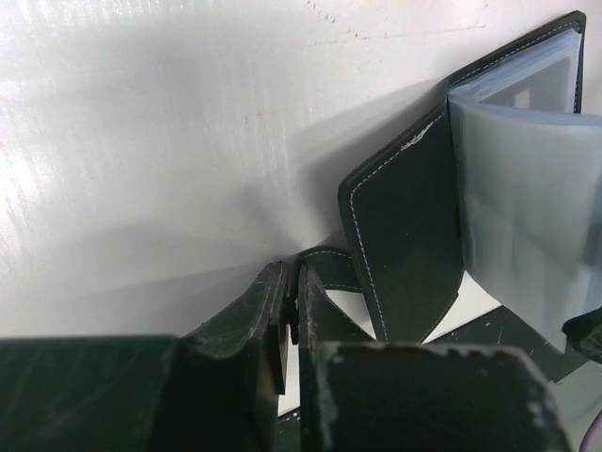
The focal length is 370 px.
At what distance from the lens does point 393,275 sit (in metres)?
0.154

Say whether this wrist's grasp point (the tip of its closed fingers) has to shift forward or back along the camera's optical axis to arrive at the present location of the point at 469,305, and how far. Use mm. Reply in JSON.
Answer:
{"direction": "forward", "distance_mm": 80}

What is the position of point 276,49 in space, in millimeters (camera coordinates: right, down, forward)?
(-7, -57, 122)

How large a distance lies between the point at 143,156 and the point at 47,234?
38mm

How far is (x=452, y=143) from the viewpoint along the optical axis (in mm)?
158

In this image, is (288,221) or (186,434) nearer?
(186,434)

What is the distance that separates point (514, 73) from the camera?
0.501 ft

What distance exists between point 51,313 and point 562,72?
0.749 ft

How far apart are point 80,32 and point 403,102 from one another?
0.112 metres

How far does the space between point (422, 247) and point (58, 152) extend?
13.9 centimetres

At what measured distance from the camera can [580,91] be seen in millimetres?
187

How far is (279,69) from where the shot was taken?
0.124m

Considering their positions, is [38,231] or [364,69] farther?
[364,69]

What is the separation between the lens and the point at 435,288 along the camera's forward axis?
0.581ft

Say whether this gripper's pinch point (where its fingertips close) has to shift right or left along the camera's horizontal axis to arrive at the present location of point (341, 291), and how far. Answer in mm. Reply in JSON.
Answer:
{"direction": "right", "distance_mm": 25}

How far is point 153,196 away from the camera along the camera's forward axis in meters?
0.124

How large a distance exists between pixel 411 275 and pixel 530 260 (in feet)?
0.153

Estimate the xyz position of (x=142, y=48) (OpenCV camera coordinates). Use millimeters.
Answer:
(-44, -51, 107)

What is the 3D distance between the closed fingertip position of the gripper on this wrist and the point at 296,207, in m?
0.024

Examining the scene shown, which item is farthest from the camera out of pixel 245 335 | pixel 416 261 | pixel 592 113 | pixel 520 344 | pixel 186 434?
pixel 520 344

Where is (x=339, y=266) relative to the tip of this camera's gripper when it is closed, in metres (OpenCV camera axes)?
(0.022, 0.002, 0.013)

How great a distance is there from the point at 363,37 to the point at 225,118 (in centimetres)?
5.8

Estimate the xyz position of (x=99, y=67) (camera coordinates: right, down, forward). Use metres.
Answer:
(-0.056, -0.044, 0.104)

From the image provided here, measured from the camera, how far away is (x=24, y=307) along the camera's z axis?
121 millimetres

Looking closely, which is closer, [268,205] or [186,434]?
[186,434]

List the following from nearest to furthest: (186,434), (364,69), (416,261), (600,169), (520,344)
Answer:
1. (186,434)
2. (600,169)
3. (364,69)
4. (416,261)
5. (520,344)

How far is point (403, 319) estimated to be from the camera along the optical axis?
166 millimetres
